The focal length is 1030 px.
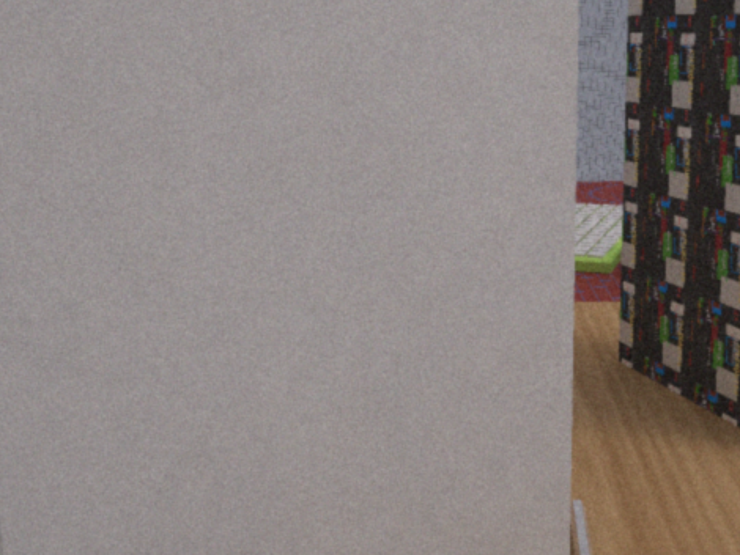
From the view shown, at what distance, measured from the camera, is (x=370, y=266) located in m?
0.333

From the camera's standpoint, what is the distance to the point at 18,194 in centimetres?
30.9

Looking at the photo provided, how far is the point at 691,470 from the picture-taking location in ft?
1.908

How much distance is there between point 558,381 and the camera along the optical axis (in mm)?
355

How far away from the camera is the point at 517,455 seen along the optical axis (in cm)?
35.9

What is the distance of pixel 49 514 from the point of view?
1.096ft

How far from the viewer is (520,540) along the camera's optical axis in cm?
36.7

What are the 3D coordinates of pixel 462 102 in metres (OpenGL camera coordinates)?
(0.029, 0.055, -0.326)

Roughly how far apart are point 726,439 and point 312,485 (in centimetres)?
36.2

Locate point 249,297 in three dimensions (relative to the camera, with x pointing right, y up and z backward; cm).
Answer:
(-3.8, -0.6, -32.9)

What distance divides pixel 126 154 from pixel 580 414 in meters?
0.432

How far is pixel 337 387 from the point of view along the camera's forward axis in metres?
0.341

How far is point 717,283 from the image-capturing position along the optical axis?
2.107 feet

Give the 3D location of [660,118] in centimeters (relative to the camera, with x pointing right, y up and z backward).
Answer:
(19.3, 10.6, -68.0)
